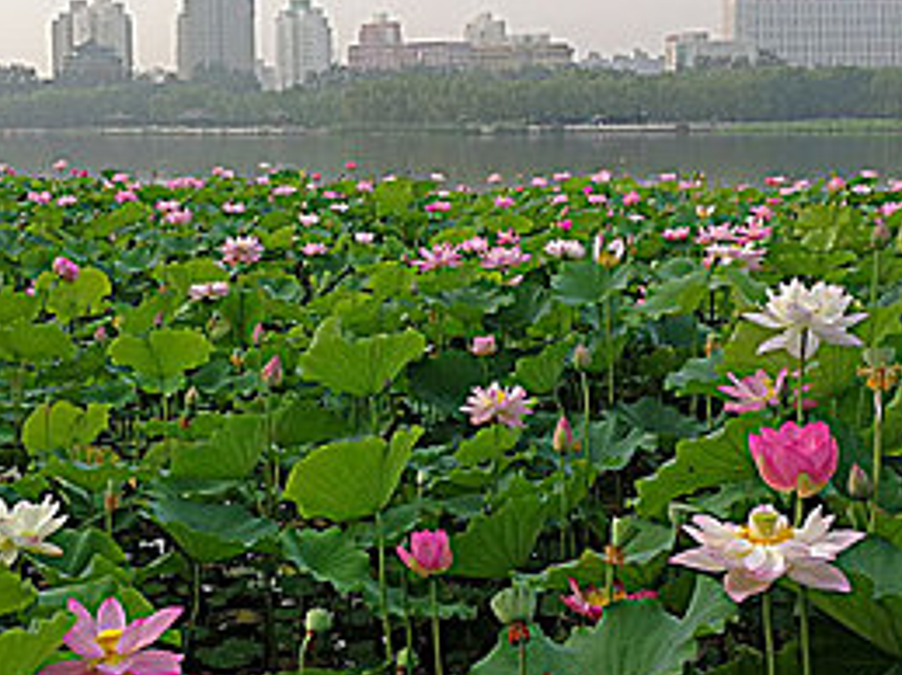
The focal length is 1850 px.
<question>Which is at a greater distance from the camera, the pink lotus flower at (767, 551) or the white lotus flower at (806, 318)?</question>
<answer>That's the white lotus flower.</answer>
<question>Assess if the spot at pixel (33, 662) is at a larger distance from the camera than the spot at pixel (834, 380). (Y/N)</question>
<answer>N</answer>
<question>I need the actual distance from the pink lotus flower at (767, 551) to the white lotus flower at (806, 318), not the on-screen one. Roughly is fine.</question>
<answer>Around 0.8 m.</answer>
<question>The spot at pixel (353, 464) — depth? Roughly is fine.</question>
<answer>That's 3.0 m.</answer>
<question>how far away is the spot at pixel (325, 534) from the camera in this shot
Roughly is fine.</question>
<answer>Looks like 3.1 m.</answer>
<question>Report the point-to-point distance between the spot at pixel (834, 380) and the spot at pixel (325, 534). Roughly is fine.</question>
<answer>That's roughly 0.9 m.</answer>
